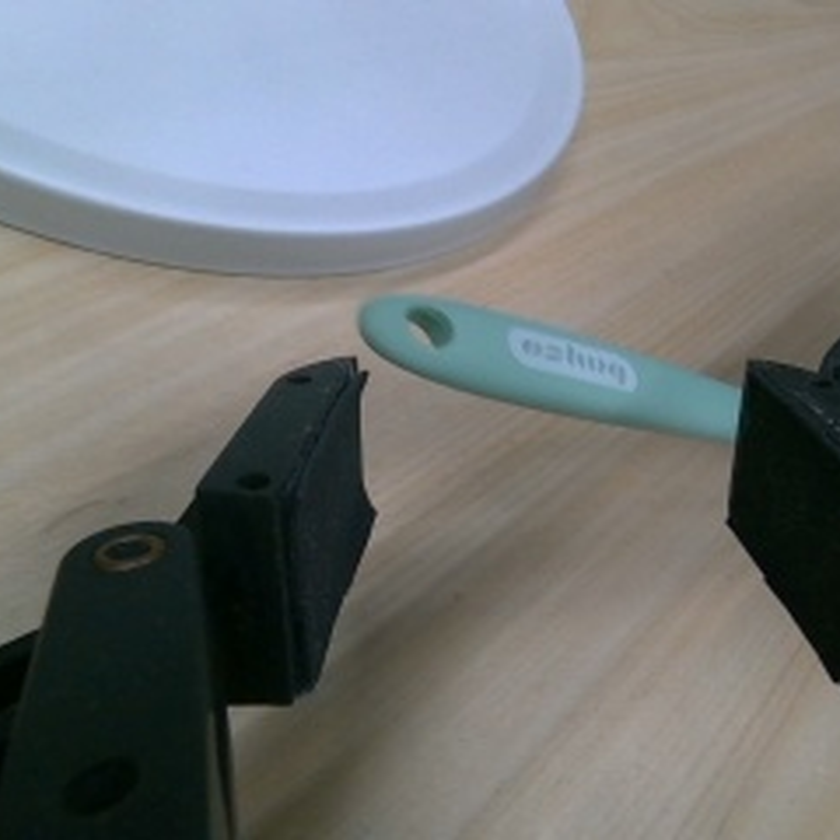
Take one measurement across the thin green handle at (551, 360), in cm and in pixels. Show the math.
Real size: about 1.2 cm
Edge pixels: (539, 407), (560, 330)
Apparent size = sqrt((560 - 539)^2 + (407 - 330)^2) = 80 px
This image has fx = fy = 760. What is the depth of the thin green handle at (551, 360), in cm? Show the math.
Depth = focal length * real size / apparent size = 760 * 1.2 / 80 = 11.4 cm
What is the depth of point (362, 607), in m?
0.122
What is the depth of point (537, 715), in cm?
12.6
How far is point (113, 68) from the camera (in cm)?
14.5
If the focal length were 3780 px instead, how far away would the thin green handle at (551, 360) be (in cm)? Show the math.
Depth = focal length * real size / apparent size = 3780 * 1.2 / 80 = 56.7 cm
